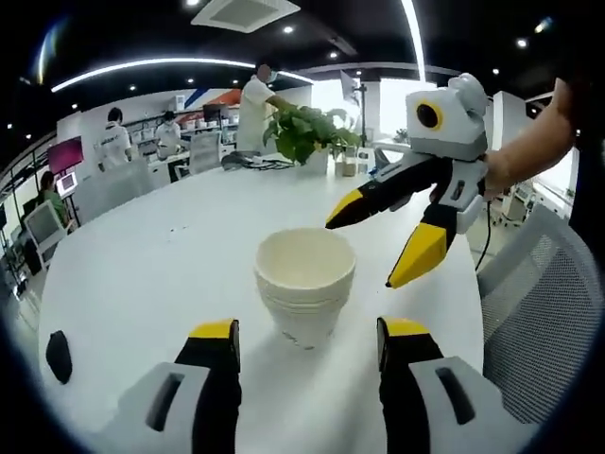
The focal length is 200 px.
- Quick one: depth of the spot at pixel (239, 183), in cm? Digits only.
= 73.6
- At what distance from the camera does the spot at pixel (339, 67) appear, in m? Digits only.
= 4.073
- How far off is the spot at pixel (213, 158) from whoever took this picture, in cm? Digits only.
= 217.4
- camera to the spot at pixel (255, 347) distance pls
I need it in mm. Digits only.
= 178
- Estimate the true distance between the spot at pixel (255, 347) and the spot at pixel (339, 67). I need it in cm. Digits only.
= 593.3
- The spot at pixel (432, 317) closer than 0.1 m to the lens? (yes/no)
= no
